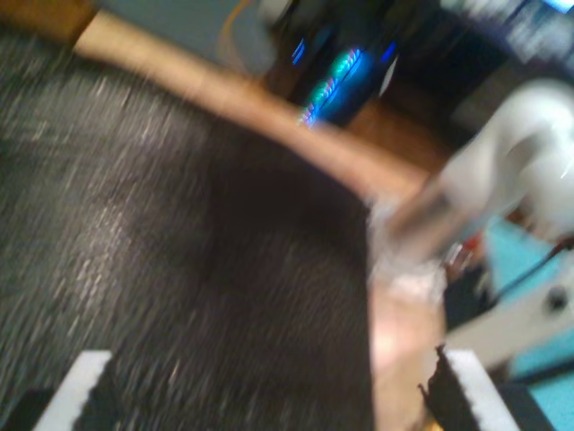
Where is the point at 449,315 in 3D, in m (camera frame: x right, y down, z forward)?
(0.204, 0.121, 0.695)

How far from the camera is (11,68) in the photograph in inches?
19.97

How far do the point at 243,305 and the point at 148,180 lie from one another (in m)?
0.147

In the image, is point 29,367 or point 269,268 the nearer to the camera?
point 29,367

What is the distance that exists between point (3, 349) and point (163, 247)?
15.0 centimetres

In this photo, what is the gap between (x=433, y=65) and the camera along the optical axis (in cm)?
248.7

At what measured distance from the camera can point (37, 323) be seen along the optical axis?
395 millimetres

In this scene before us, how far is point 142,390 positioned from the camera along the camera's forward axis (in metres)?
0.407

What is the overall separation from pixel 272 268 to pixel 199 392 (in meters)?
0.143

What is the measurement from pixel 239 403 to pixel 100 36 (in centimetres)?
47.5

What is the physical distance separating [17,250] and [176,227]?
0.133 meters

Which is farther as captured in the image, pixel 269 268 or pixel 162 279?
pixel 269 268

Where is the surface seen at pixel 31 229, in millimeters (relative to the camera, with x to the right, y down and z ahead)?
(-201, 8, 432)

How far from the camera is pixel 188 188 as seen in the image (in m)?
0.531

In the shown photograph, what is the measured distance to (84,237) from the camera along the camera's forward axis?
1.479 ft

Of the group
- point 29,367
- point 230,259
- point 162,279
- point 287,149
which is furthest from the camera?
point 287,149

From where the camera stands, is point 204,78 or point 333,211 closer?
point 333,211

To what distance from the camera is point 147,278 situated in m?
0.458

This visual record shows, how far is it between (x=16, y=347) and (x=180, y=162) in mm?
233

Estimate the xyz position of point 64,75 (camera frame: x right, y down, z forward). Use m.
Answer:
(-0.216, -0.138, 0.532)

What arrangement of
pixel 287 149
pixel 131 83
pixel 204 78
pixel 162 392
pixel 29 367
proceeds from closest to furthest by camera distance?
pixel 29 367, pixel 162 392, pixel 131 83, pixel 287 149, pixel 204 78

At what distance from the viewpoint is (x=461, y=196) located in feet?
2.170

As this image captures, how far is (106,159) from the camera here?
503mm
